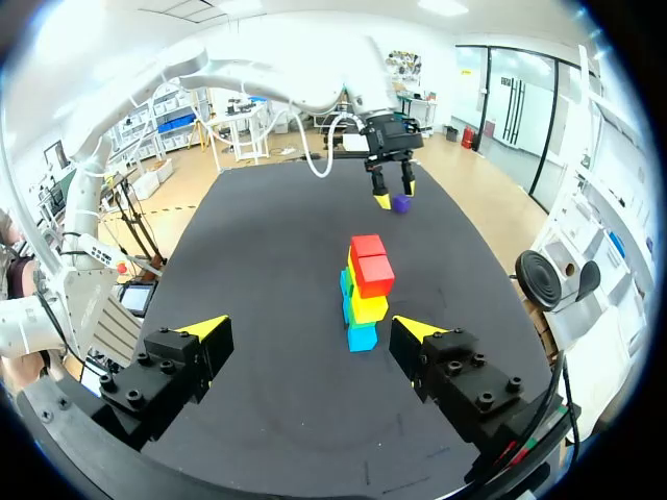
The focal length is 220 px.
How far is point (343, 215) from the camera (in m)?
0.466
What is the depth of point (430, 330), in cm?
7.8
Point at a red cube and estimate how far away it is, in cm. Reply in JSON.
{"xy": [373, 271], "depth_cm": 20.3}
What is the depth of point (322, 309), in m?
0.302
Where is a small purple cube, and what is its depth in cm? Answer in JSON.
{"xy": [401, 200], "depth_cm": 46.0}
